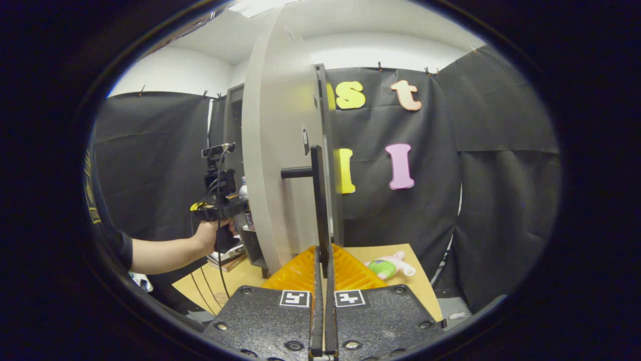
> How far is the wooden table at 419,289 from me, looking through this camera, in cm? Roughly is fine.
The camera is separated from the wooden table at 419,289 by 41 centimeters.
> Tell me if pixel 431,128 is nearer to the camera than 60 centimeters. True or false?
False
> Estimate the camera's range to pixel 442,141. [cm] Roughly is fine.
The camera is separated from pixel 442,141 by 77 centimeters.
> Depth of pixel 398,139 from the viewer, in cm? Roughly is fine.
Looking through the camera, pixel 398,139 is about 85 centimeters away.
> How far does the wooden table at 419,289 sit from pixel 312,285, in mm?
The Euclidean distance from pixel 312,285 to the wooden table at 419,289 measures 656 millimeters.
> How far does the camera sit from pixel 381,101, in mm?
The distance between the lens and pixel 381,101 is 849 millimeters.
